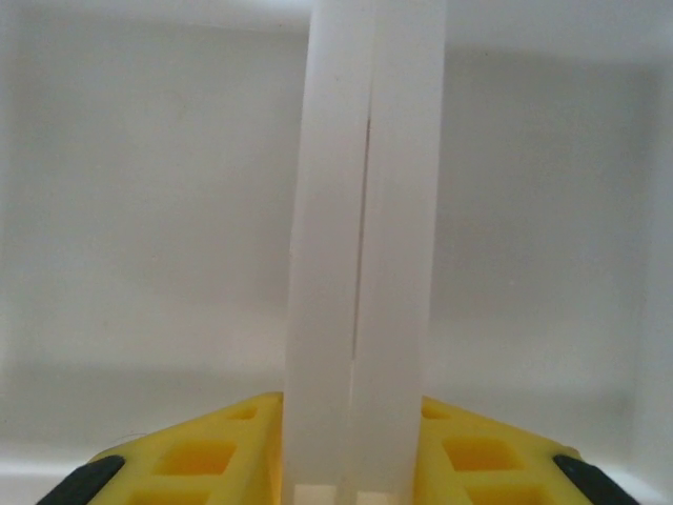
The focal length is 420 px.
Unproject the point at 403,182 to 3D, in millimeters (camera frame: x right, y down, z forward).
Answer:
(11, -12, 69)

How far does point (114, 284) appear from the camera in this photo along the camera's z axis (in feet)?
0.45

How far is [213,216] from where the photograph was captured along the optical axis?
137 millimetres

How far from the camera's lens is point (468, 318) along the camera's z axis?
0.14 meters

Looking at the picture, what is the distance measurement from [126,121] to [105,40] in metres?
0.03

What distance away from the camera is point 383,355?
69 millimetres

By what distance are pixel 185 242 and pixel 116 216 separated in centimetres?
2.4

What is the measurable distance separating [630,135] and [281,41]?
12.6 cm

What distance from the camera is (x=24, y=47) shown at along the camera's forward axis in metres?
0.13

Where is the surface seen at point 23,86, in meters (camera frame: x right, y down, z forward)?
(-0.100, -0.054, 0.130)

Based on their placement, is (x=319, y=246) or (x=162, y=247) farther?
(x=162, y=247)

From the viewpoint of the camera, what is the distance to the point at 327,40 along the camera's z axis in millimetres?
70

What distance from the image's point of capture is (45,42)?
13.0 centimetres

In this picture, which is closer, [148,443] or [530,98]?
[148,443]

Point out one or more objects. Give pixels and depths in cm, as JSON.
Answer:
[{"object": "double wall", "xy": [363, 242], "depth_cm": 7.0}]

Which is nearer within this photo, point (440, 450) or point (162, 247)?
point (440, 450)

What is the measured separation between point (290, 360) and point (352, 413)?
0.01 meters

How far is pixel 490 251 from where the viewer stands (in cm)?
14.2
